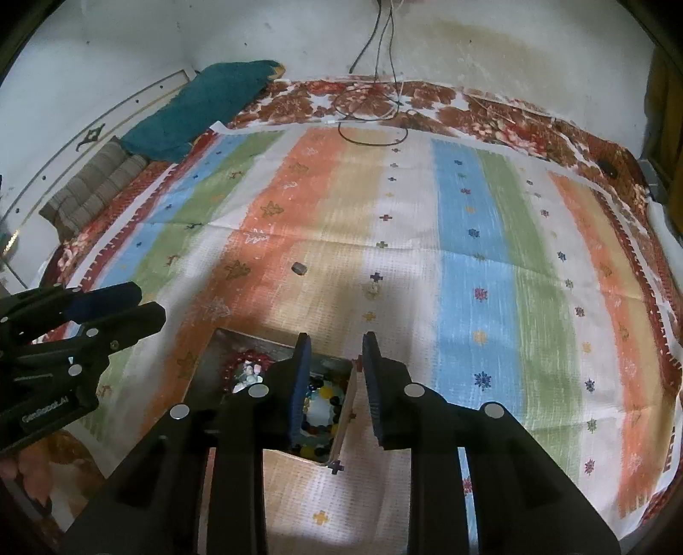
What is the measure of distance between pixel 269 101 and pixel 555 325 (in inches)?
39.51

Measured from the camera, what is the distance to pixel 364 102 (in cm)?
68.5

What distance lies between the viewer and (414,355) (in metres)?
0.268

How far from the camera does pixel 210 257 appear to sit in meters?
0.367

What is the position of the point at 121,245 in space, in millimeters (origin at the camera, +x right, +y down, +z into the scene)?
(-465, -73, 411)

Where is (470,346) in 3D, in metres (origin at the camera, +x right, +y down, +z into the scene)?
(0.149, 0.077, 0.269)

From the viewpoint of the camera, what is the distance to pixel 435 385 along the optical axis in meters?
0.245

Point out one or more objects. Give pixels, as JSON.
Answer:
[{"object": "yellow-black bracelet", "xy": [320, 412]}]

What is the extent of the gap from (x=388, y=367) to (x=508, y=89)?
3.480 feet

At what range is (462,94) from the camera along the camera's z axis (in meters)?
0.657

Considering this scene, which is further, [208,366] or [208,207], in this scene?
[208,207]

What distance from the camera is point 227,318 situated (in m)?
0.303

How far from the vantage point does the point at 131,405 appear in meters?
0.224

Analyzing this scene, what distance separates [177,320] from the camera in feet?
0.986

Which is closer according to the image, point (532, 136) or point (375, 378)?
point (375, 378)

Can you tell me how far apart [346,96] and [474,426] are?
916 mm

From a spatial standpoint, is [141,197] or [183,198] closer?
[183,198]

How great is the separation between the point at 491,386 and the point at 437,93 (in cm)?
87.2
